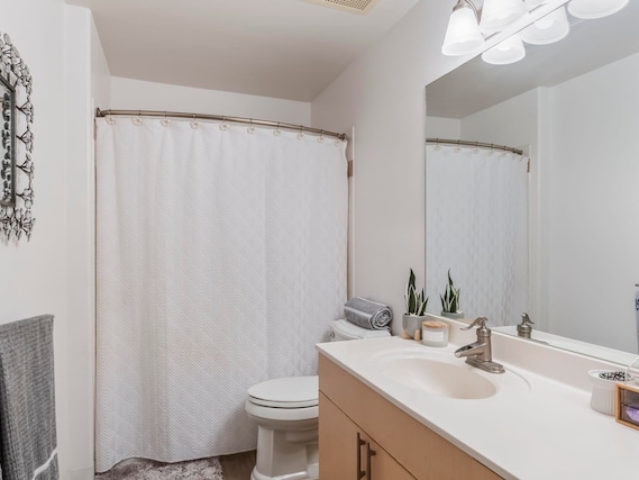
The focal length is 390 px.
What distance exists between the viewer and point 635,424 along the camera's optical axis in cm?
90

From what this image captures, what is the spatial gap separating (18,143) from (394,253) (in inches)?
63.9

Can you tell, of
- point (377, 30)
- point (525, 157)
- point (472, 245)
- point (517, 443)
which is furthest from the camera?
point (377, 30)

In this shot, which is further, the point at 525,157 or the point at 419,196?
the point at 419,196

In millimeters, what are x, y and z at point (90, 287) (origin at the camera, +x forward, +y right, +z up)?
(1946, -1138, -234)

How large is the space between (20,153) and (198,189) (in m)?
0.94

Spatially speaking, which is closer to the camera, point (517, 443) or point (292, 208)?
point (517, 443)

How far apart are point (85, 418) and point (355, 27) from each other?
7.88 feet

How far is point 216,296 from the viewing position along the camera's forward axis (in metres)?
2.19

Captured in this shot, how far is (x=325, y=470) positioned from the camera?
152 cm

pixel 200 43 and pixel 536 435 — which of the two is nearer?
pixel 536 435

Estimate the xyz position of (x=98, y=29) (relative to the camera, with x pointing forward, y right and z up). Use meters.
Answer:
(2.09, -1.18, 1.12)

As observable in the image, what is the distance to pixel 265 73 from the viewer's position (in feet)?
8.74

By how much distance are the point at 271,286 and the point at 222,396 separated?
2.20 ft

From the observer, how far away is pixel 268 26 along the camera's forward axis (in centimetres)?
207

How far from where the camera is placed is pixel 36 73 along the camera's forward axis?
1.51 meters

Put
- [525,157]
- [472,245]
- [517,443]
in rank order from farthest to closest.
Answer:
[472,245] → [525,157] → [517,443]

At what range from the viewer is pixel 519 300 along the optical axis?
55.7 inches

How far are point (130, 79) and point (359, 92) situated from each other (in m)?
1.62

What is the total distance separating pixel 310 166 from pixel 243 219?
538 mm

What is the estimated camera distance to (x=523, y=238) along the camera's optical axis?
1400 mm

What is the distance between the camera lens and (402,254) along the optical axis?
6.52ft

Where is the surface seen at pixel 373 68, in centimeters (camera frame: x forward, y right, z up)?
(223, 30, 97)
